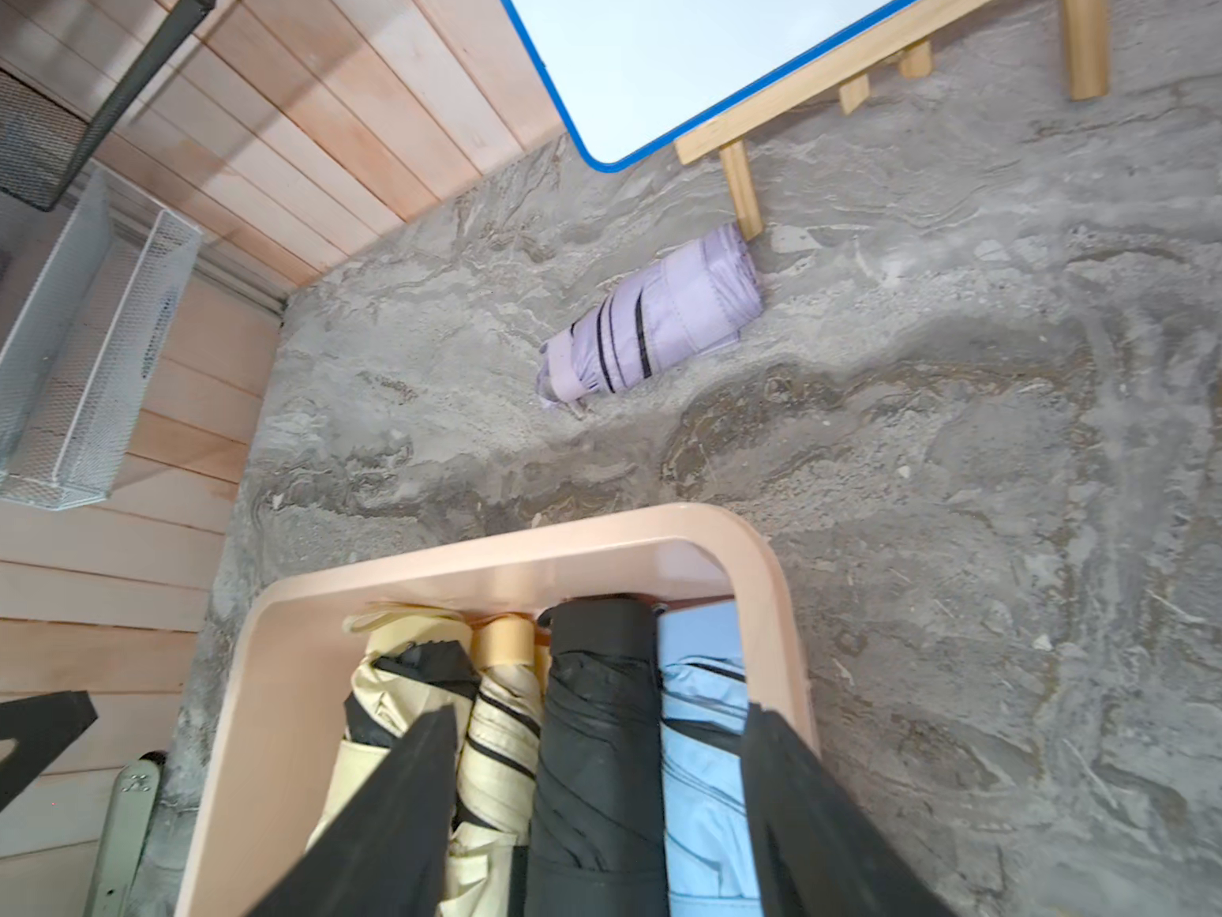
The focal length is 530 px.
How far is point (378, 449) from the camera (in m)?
0.541
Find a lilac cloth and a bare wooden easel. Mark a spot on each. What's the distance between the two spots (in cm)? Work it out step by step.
Lilac cloth: pixel (677, 310), depth ≈ 34.0 cm
Bare wooden easel: pixel (898, 39), depth ≈ 26.1 cm
Offset across the image ≈ 14.5 cm
Depth offset = 34.0 − 26.1 = 7.9 cm
Total distance = √(offset across the image² + depth offset²) = √(14.5² + 7.9²) = 16.5 cm
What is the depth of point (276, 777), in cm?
27.9
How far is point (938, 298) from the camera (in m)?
0.293
